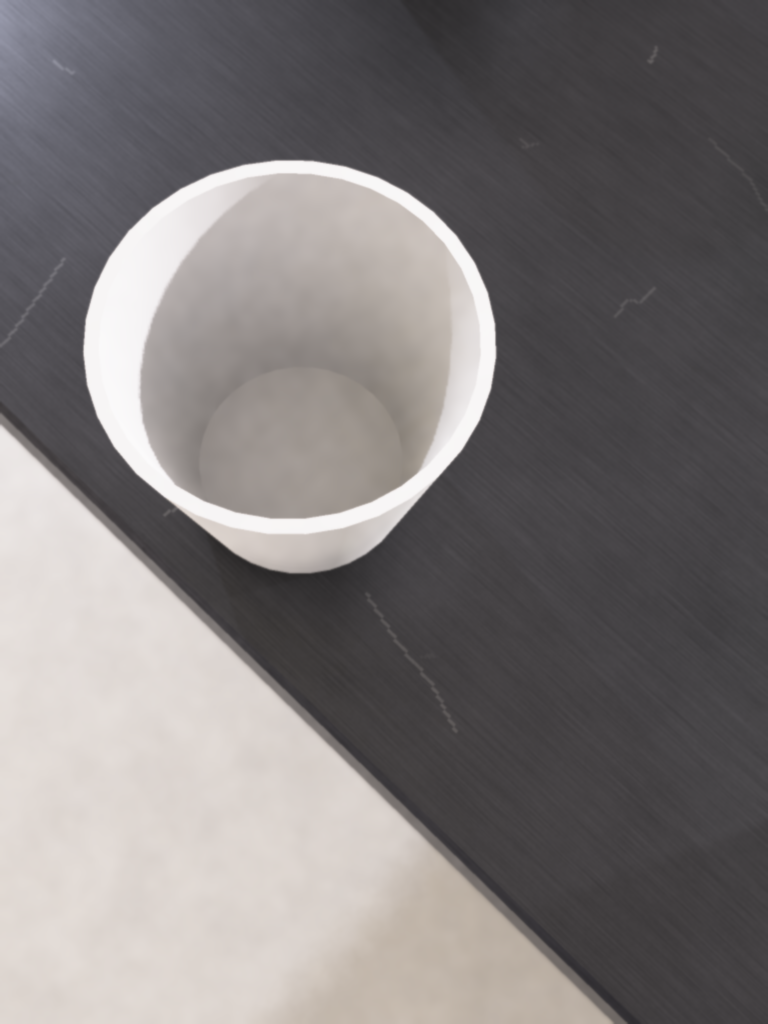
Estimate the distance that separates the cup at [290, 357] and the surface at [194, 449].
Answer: 3.5 cm.
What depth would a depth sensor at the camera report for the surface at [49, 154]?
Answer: 34.9 cm.
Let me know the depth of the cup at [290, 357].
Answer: 32.3 cm.
